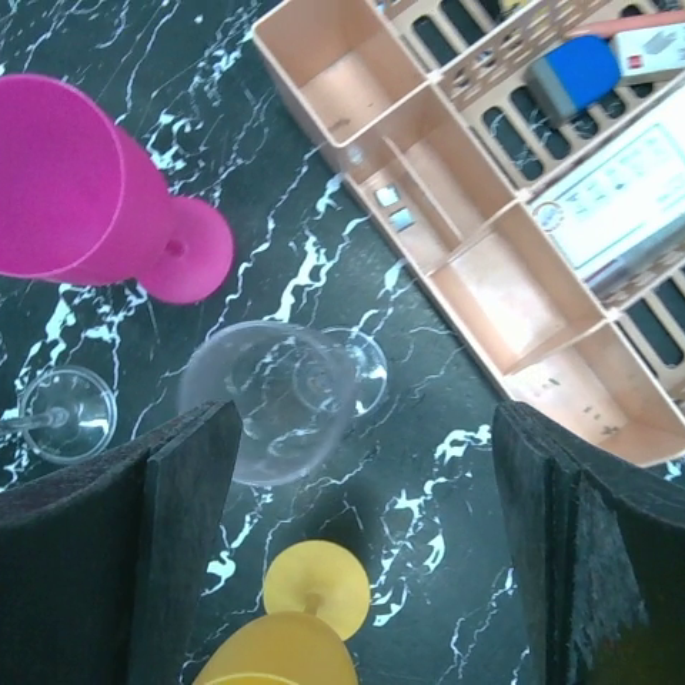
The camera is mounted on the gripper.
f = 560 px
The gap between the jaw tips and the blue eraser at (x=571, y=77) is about 30.9 centimetres.
